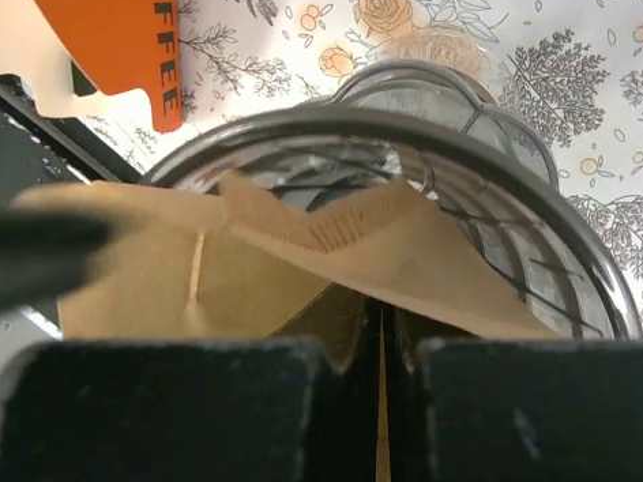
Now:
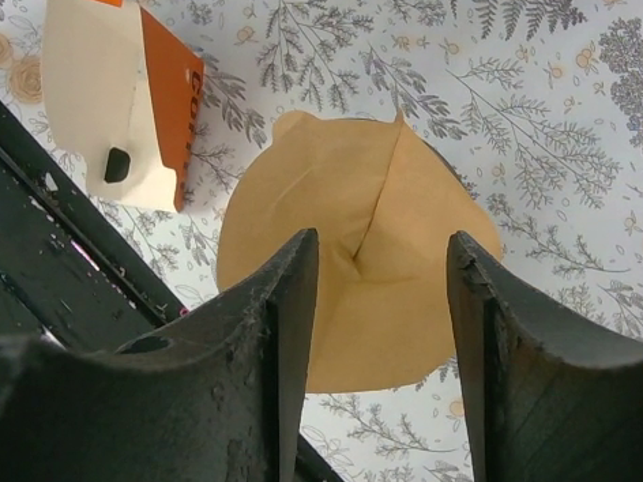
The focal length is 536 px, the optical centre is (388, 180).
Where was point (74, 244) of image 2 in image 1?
[70, 168]
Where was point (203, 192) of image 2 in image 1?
[206, 95]
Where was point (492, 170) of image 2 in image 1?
[633, 33]
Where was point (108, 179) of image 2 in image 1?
[78, 92]
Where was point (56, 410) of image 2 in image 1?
on the gripper
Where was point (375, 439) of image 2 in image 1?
hidden
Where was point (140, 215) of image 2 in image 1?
[137, 130]
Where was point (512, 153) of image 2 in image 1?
out of view
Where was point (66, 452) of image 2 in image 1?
on the gripper
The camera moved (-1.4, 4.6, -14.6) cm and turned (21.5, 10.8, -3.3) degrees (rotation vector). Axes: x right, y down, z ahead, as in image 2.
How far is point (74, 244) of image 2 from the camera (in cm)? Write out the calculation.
Same point in image 1: (70, 168)
Lens distortion: small
Corrected for the turn = (70, 168) rotated by (-21.5, -10.8, 3.3) degrees = (-119, 366)
Parallax in x = -119 − 74 = -193 px
Pixels from centre = -119 − 388 = -507 px
Depth = (focal length × move right − pixels from centre × move ahead) ÷ parallax = (536 × (-1.4) − (-507) × (-14.6)) ÷ (-193) = (-750.4 − 7402.2) ÷ (-193) = -8152.6 ÷ (-193) = 42.2 cm
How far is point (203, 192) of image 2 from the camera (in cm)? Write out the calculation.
Same point in image 1: (206, 95)
Lens distortion: small
Corrected for the turn = (206, 95) rotated by (-21.5, -10.8, 3.3) degrees = (81, 286)
Parallax in x = 81 − 203 = -122 px
Pixels from centre = 81 − 388 = -307 px
Depth = (focal length × move right − pixels from centre × move ahead) ÷ parallax = (536 × (-1.4) − (-307) × (-14.6)) ÷ (-122) = (-750.4 − 4482.2) ÷ (-122) = -5232.6 ÷ (-122) = 42.9 cm
